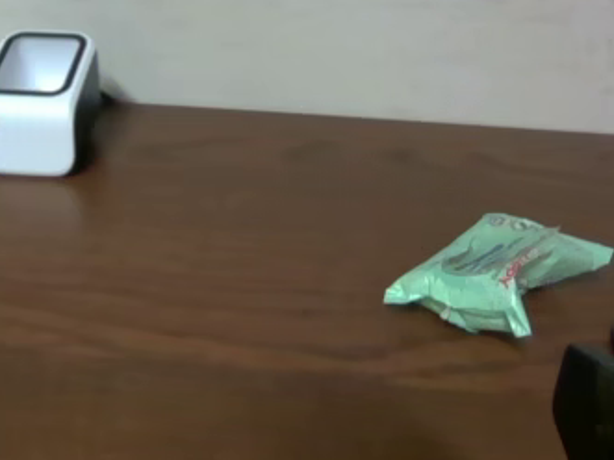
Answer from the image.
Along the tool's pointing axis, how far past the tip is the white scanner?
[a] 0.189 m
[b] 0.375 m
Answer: [b]
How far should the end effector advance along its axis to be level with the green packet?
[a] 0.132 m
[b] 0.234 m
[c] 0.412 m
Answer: [b]
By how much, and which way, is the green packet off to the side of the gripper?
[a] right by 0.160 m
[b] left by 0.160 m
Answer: [a]
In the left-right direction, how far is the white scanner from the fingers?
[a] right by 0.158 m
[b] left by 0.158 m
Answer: [b]
